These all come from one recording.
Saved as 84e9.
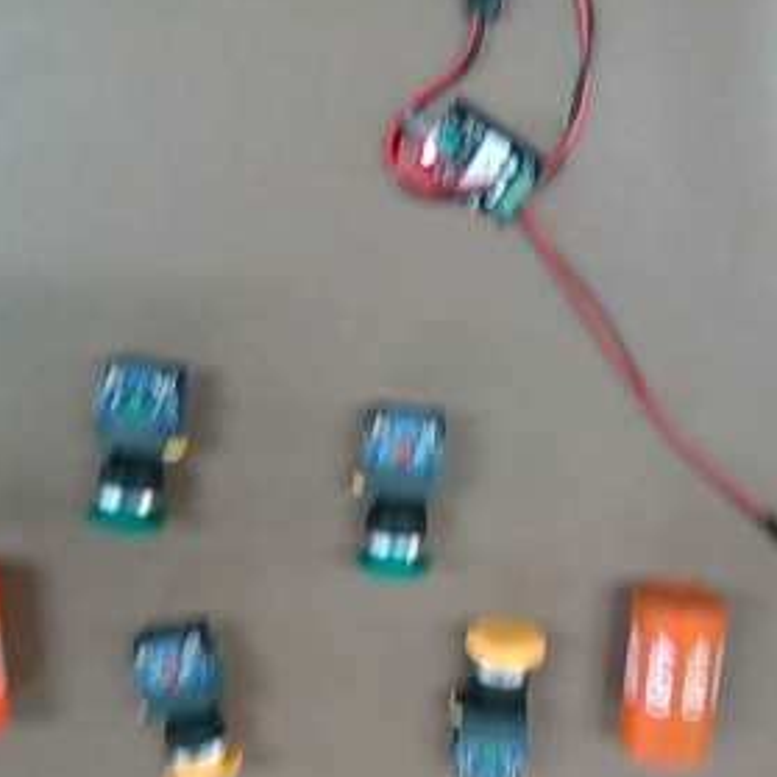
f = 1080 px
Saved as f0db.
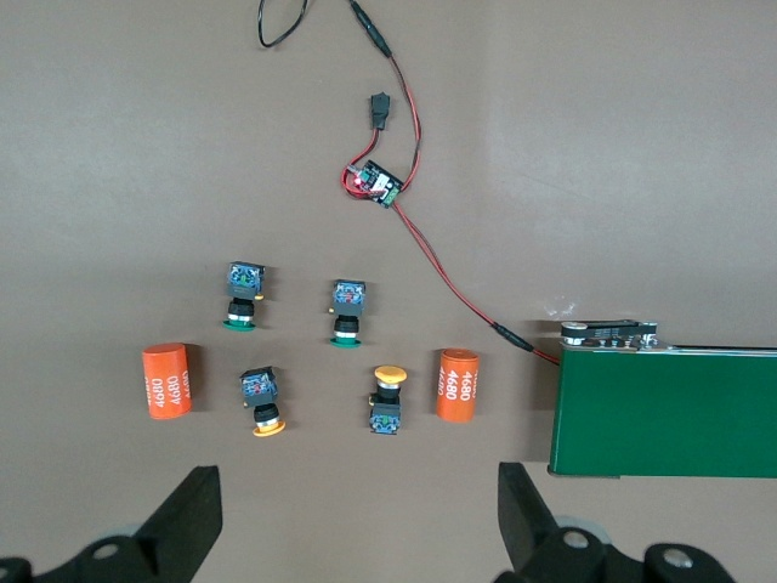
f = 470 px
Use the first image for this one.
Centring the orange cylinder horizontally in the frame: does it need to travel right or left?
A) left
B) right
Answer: A)
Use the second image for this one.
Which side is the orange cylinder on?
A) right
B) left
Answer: B)
